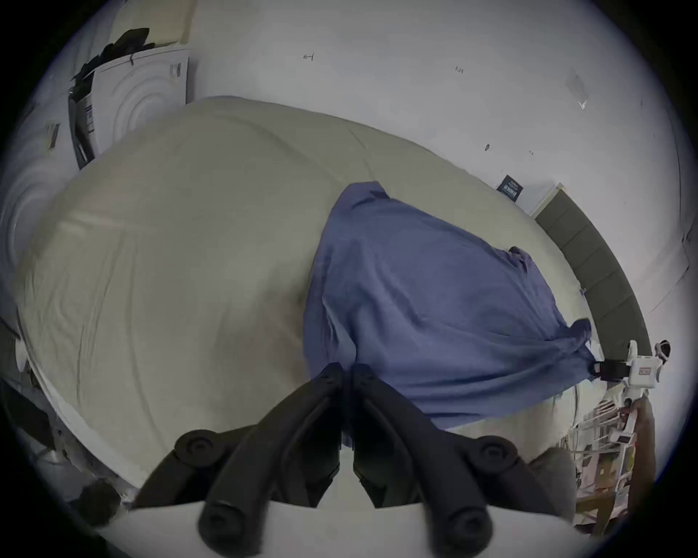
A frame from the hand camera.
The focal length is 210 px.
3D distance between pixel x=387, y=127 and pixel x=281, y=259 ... 95.3 centimeters.
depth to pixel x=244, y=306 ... 17.5 centimeters.
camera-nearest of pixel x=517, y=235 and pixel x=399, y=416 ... Pixel x=399, y=416.
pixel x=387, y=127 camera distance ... 80.0 centimeters.
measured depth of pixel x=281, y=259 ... 21.4 centimeters.
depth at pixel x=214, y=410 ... 12.3 centimeters.
